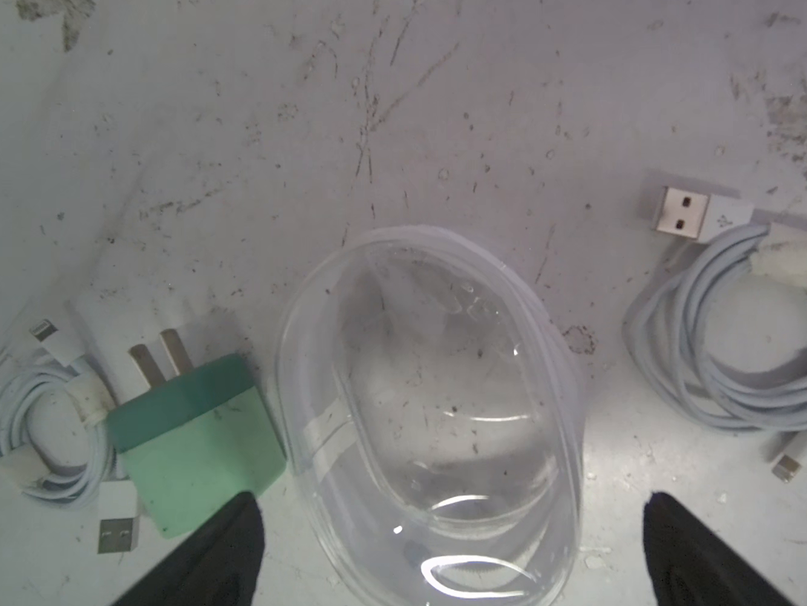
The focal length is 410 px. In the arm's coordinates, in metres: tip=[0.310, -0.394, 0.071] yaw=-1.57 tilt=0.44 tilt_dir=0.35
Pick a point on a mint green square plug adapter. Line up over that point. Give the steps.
Mint green square plug adapter: pixel (195, 438)
Spot straight below the gripper: (479, 433)
Gap right in the image ≈ -0.088 m
Gap up in the image ≈ 0.004 m
Image right, in the arm's axes = (cos(yaw), sin(yaw)) = (cos(-1.57), sin(-1.57)) = (0.001, -1.000)
Image up, in the arm's axes = (-sin(yaw), cos(yaw)) = (1.000, 0.001)
Move = gap right × image right + gap up × image up = -0.088 × (0.001, -1.000) + 0.004 × (1.000, 0.001) = (0.004, 0.088) m
Target = tip + move = (0.310, -0.394) + (0.004, 0.088) = (0.314, -0.306) m
Distance to move = √(0.004² + 0.088²) = 0.088 m
Lined up already (within 0.02 m)? 0.088 ≥ 0.02, so no
